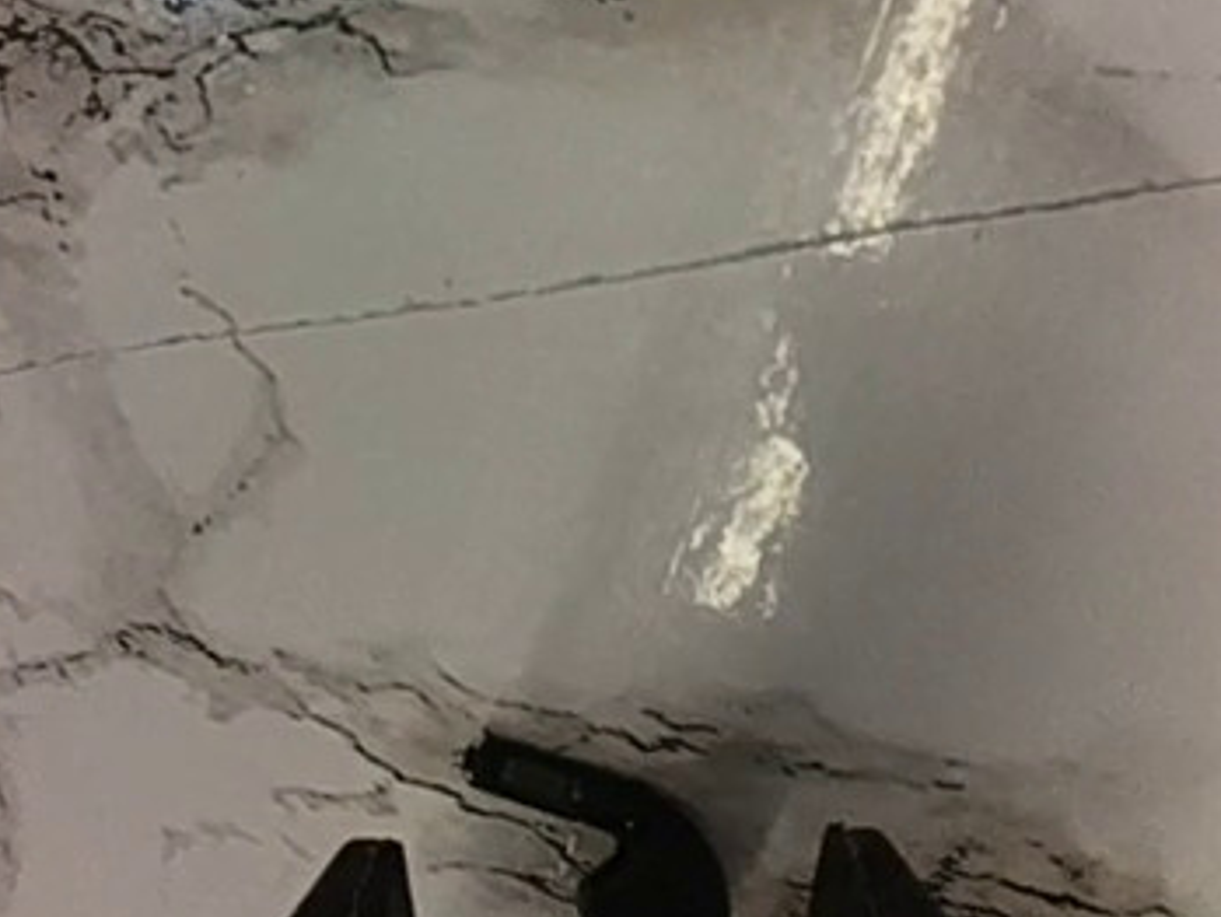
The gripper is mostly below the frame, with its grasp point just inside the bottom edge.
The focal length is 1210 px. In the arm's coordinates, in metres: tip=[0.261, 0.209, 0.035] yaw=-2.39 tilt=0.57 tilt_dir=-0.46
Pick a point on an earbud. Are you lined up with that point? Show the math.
Earbud: pixel (652, 901)
Where the gripper would land: (668, 796)
Gap right in the image ≈ -0.002 m
Gap up in the image ≈ -0.012 m
Image right, in the arm's axes = (cos(yaw), sin(yaw)) = (cos(-2.39), sin(-2.39)) = (-0.731, -0.683)
Image up, in the arm's axes = (-sin(yaw), cos(yaw)) = (0.683, -0.731)
Move = gap right × image right + gap up × image up = -0.002 × (-0.731, -0.683) + (-0.012) × (0.683, -0.731) = (-0.007, 0.010) m
New position = tip + move = (0.261, 0.209) + (-0.007, 0.010) = (0.254, 0.219) m
Distance to move = √((-0.007)² + 0.010²) = 0.012 m
Lined up (within 0.02 m)? 0.012 < 0.02, so yes
